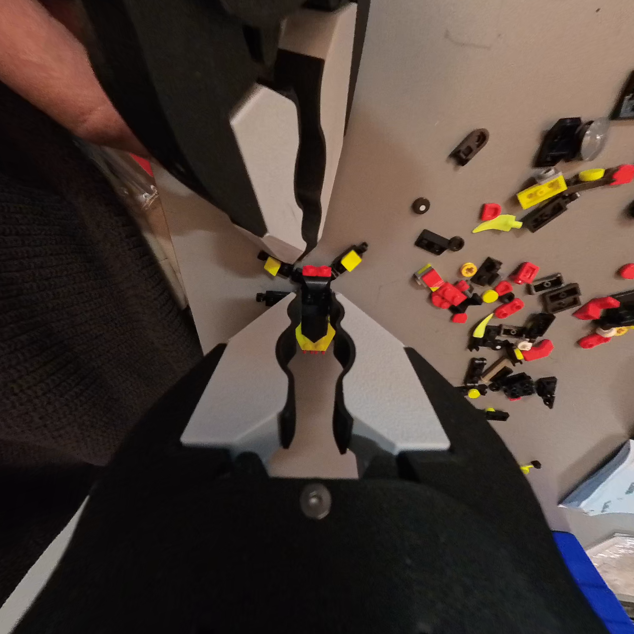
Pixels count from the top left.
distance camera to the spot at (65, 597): 4.2 centimetres
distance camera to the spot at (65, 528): 112.5 centimetres
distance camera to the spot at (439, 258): 15.4 centimetres
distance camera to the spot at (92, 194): 15.7 centimetres
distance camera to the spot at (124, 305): 17.8 centimetres
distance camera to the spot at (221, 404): 7.3 centimetres
